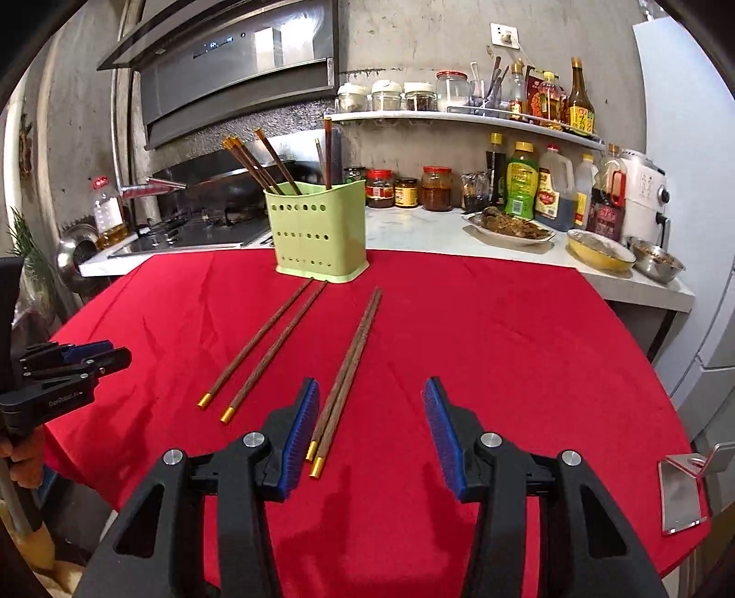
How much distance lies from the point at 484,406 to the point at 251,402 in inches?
7.81

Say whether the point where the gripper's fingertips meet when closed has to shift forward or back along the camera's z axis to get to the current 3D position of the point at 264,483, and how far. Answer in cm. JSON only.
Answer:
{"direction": "back", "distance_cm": 6.8}

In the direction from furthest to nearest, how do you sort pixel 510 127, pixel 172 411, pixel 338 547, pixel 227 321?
pixel 510 127
pixel 227 321
pixel 172 411
pixel 338 547

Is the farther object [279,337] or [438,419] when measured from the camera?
[279,337]

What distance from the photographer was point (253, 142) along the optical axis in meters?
0.807

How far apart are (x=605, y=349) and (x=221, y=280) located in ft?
1.865

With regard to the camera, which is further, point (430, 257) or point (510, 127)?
point (510, 127)

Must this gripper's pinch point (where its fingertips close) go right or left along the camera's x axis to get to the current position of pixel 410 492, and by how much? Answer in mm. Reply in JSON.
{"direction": "right", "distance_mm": 25}

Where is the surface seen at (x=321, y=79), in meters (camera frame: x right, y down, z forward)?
(-0.150, -0.717, 0.635)

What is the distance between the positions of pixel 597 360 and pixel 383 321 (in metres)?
0.256

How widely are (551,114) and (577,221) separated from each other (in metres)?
0.325

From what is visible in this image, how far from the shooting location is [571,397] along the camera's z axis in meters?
0.205

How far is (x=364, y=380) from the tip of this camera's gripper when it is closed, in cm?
11.9

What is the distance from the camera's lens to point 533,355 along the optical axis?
258 millimetres

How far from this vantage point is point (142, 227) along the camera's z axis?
2.461 feet

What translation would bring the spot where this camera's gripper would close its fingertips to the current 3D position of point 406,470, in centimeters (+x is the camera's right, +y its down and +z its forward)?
(2.3, 7.0, 4.2)

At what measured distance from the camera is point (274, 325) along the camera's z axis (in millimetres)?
317

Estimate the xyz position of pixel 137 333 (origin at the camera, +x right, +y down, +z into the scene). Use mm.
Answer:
(-340, 28, 307)

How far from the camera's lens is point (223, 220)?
2.337 feet

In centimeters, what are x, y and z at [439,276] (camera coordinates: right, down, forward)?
(10.1, -5.5, 40.5)

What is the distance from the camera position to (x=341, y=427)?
0.671ft

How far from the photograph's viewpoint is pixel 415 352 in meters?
0.273

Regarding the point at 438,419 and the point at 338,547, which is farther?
the point at 338,547

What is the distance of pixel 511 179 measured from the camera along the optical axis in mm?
691

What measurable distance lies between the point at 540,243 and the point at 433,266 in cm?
32.8

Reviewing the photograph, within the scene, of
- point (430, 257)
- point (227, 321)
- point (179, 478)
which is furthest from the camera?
point (430, 257)
